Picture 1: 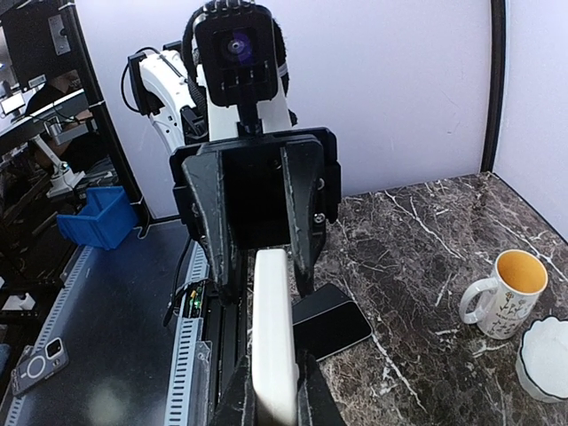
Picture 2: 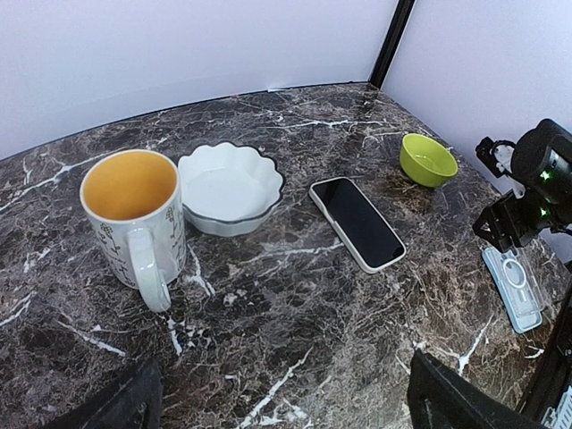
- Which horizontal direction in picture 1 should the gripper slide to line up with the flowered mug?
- Right.
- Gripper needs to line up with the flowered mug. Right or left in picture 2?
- Left.
